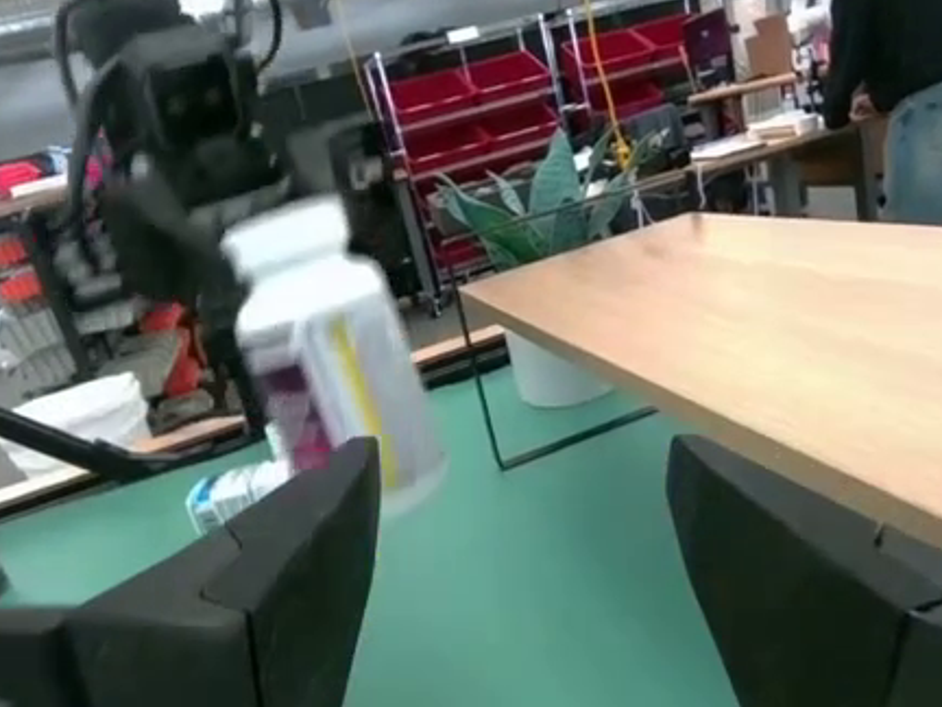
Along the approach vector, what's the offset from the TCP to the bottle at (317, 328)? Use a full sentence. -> The approach-axis offset between the TCP and the bottle at (317, 328) is 163 millimetres.
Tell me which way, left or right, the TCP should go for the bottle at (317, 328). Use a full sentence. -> From the hand's current position, the bottle at (317, 328) is to the left.
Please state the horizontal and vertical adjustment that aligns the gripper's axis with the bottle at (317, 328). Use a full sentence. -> To line the gripper up with the bottle at (317, 328) in its own frame, it should move 64 millimetres left and 36 millimetres down.
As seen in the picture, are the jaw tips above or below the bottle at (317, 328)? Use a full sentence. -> The jaw tips appear below the bottle at (317, 328) in the picture.
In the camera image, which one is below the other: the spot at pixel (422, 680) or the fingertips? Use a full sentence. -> In the camera image, the spot at pixel (422, 680) is below the fingertips.
